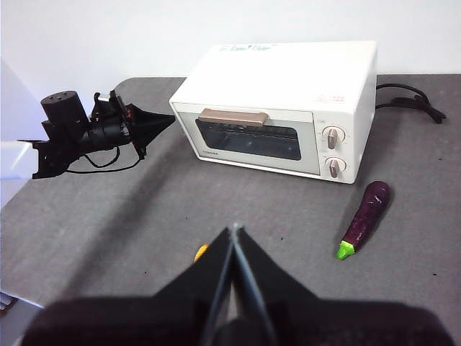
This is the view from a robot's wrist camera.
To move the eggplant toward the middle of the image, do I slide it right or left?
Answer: left
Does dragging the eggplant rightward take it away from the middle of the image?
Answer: yes
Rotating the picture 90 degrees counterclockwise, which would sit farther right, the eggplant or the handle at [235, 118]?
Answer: the eggplant
